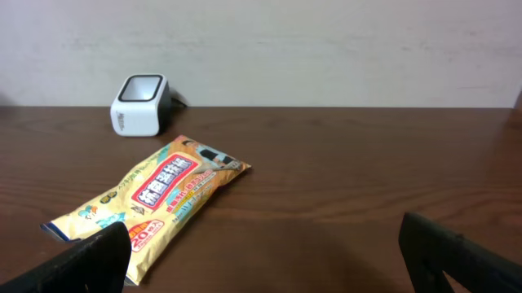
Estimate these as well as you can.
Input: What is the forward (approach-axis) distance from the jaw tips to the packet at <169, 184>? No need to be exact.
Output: about 0.19 m
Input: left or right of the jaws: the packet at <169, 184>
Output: left
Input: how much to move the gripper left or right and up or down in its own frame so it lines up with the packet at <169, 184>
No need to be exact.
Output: left by 0.11 m, down by 0.10 m
